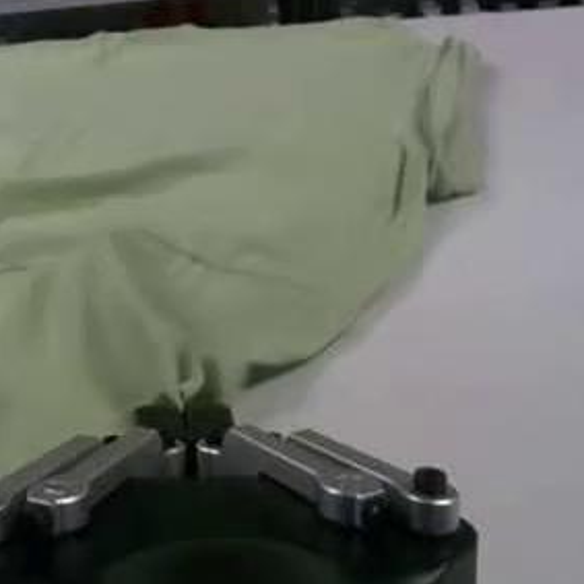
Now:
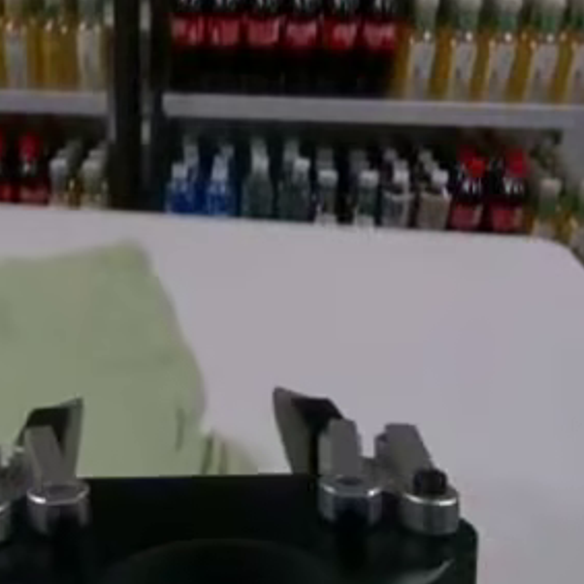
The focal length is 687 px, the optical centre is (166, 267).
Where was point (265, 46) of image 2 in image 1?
out of view
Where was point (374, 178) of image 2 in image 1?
hidden
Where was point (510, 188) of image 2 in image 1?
out of view
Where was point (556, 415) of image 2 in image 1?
out of view
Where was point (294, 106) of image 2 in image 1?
out of view
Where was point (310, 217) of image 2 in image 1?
hidden
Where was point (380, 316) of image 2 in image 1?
out of view
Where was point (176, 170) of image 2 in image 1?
hidden
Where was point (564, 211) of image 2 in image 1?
out of view
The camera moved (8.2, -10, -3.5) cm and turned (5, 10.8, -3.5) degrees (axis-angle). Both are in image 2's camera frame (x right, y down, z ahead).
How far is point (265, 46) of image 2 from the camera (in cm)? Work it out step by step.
In image 1: out of view, so can't triangulate
Depth ≈ 132.5 cm
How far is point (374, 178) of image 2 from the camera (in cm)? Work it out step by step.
In image 1: hidden, so can't triangulate
Depth ≈ 139.8 cm
